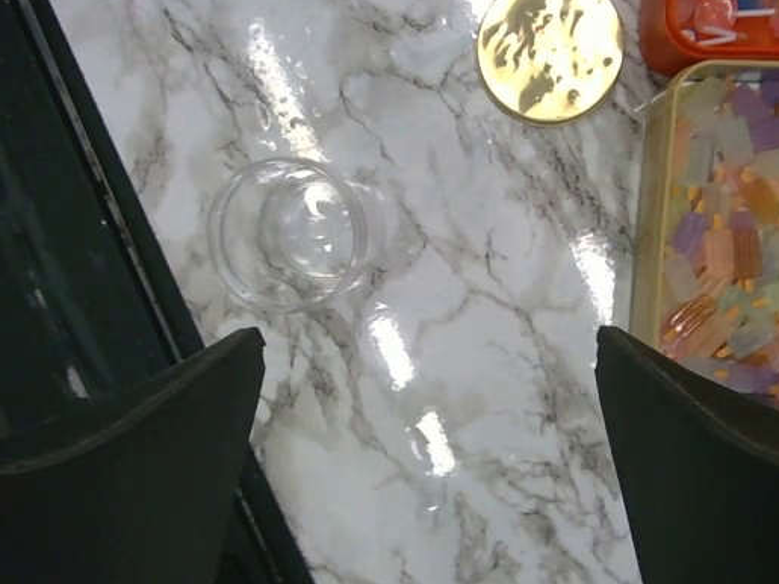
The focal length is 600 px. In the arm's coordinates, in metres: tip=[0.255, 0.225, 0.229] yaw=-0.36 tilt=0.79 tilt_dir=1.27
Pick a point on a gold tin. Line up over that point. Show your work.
Gold tin: at (549, 34)
Spot straight below the gripper: (464, 266)
Error right in the picture ≈ 0.051 m
Error up in the picture ≈ 0.132 m
Picture right, in the arm's axes = (cos(yaw), sin(yaw)) = (cos(-0.36), sin(-0.36)) = (0.936, -0.352)
Picture up, in the arm's axes = (-sin(yaw), cos(yaw)) = (0.352, 0.936)
Move = error right × picture right + error up × picture up = 0.051 × (0.936, -0.352) + 0.132 × (0.352, 0.936) = (0.094, 0.106) m
New position = tip + move = (0.255, 0.225) + (0.094, 0.106) = (0.349, 0.331) m
Length of the move = √(0.094² + 0.106²) = 0.142 m
Lined up before the move (within 0.02 m)? 0.142 ≥ 0.02, so no
